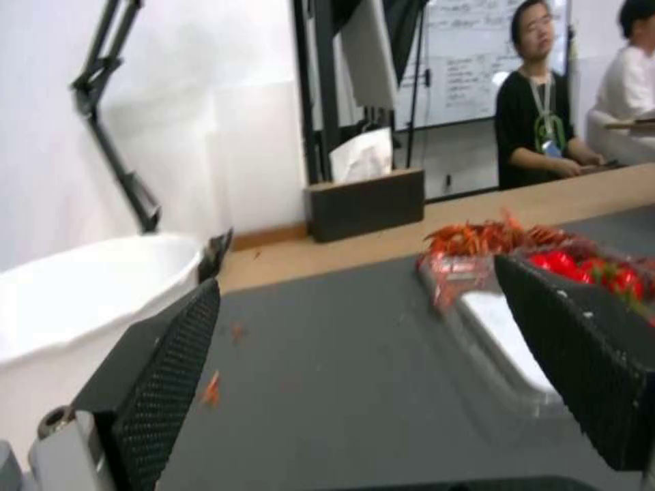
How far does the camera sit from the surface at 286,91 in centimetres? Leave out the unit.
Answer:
62
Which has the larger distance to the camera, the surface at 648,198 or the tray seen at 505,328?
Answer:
surface at 648,198
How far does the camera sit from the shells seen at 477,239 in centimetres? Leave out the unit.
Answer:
44
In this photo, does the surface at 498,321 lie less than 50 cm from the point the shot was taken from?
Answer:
yep
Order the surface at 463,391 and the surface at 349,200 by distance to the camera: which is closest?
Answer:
surface at 463,391
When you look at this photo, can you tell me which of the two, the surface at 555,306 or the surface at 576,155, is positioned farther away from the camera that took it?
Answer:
surface at 576,155
